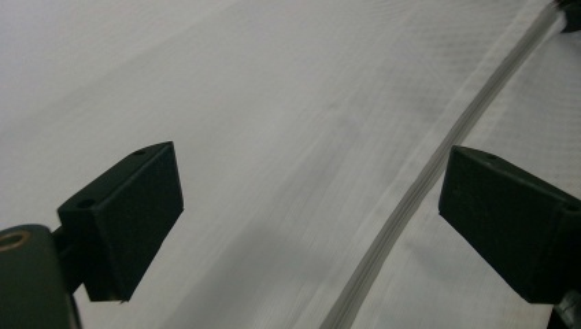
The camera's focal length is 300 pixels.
[request] depth check: the spot at pixel (459,74) vs the spot at pixel (522,147), which is farther
(1) the spot at pixel (522,147)
(2) the spot at pixel (459,74)
[reply] 2
[request] depth check: the spot at pixel (213,180) vs the spot at pixel (156,311), which is farther
(1) the spot at pixel (213,180)
(2) the spot at pixel (156,311)
[reply] 1
[request] depth check: the spot at pixel (150,284) vs the spot at pixel (462,52), which is farther
(1) the spot at pixel (150,284)
(2) the spot at pixel (462,52)
[reply] 2
[request] Find out if the spot at pixel (333,276) is farther than 30 cm from the camera
(1) Yes
(2) No
[reply] 2
